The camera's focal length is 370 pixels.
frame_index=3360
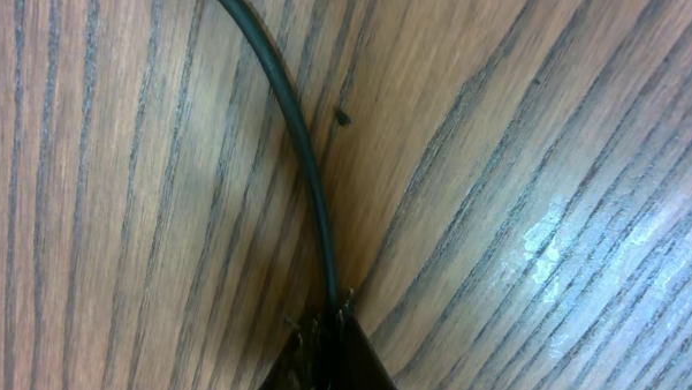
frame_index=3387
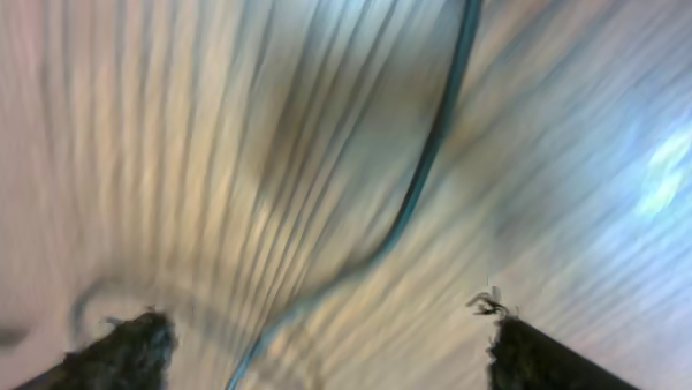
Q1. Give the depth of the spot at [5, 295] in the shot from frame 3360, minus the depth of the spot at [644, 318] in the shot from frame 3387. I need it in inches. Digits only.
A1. -1.2

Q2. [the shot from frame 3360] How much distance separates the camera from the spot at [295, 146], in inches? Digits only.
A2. 3.2

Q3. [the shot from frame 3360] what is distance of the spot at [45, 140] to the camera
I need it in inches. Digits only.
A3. 3.4

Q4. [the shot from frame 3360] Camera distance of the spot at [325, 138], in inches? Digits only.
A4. 3.2

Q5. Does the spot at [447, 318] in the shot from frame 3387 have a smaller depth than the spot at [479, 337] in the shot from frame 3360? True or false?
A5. False.

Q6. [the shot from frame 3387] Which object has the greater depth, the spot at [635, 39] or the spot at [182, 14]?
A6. spot at [182, 14]

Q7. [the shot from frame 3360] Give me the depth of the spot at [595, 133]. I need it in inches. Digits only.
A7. 3.0

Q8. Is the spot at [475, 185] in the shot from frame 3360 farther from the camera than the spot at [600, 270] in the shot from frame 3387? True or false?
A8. False.

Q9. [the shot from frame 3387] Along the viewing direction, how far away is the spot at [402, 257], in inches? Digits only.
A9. 5.5

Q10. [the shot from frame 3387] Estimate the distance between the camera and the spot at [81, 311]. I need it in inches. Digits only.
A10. 8.8

